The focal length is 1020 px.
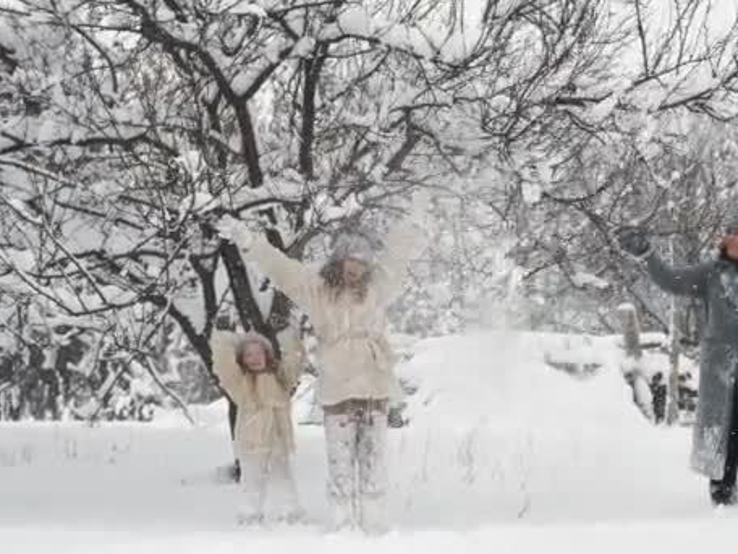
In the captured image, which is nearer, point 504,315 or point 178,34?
point 178,34

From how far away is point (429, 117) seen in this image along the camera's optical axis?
230 inches

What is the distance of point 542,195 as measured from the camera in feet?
19.0

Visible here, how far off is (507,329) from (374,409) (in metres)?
8.67

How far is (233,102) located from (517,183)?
1.78 meters

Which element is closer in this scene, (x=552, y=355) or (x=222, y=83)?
(x=222, y=83)

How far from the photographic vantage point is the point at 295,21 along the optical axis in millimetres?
5649

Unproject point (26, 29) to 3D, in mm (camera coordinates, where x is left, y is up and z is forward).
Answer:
(2058, 1486, 6215)

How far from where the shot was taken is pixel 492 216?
23.5 ft

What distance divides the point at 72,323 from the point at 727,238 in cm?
427

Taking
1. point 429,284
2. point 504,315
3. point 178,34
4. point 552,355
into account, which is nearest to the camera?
point 178,34

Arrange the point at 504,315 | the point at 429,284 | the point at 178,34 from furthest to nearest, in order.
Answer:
the point at 504,315, the point at 429,284, the point at 178,34

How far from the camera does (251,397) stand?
5.40 meters

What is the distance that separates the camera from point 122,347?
5751mm

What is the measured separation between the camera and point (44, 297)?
573 cm

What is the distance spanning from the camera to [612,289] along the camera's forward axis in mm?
8789

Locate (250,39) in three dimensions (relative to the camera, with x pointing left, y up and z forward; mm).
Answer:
(663, 1324, 5707)

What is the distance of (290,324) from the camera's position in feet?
21.9

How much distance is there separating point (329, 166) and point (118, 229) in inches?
60.2

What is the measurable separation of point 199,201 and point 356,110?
77.2 inches

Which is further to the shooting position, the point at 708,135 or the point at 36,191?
the point at 708,135

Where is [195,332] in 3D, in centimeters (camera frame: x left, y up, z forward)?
(120, -39, 710)

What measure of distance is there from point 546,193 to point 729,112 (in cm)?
150
